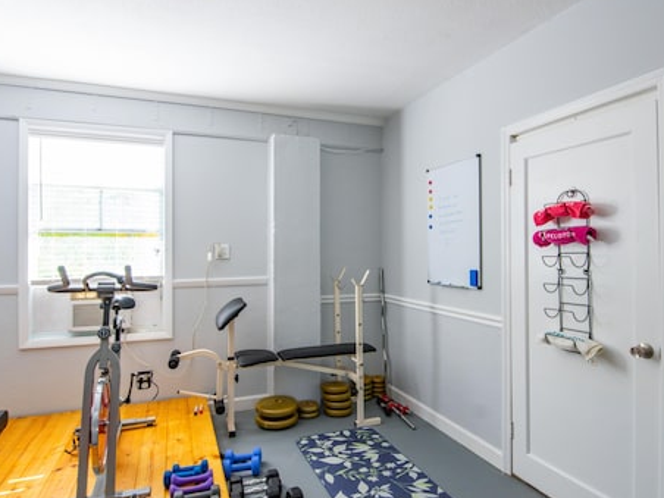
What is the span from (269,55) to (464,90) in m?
1.33

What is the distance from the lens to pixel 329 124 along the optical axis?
3783mm

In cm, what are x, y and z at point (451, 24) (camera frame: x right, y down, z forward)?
(66, -123, 227)

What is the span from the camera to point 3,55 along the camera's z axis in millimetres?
2627

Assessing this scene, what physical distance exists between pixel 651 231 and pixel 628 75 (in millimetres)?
693

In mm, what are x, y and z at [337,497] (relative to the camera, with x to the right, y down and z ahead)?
(28, 1344, 2245)

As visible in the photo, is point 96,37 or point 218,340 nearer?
point 96,37

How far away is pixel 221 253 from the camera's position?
3451 millimetres

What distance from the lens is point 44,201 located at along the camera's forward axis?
10.1 feet

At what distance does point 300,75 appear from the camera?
2962 millimetres

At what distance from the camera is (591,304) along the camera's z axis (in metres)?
2.02

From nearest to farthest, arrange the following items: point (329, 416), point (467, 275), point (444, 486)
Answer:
1. point (444, 486)
2. point (467, 275)
3. point (329, 416)

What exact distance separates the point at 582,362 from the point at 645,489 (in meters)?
0.56

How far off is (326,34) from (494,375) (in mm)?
2290

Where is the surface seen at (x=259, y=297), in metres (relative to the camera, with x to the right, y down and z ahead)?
(-0.63, 0.42, 3.58)

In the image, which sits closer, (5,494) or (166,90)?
(5,494)

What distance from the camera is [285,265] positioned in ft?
11.5

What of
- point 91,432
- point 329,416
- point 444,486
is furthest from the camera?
point 329,416

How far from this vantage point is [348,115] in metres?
3.79

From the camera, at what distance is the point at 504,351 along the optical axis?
248cm

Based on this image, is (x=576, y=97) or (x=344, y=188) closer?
(x=576, y=97)

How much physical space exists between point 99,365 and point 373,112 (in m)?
2.89

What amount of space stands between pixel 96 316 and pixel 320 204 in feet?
6.65
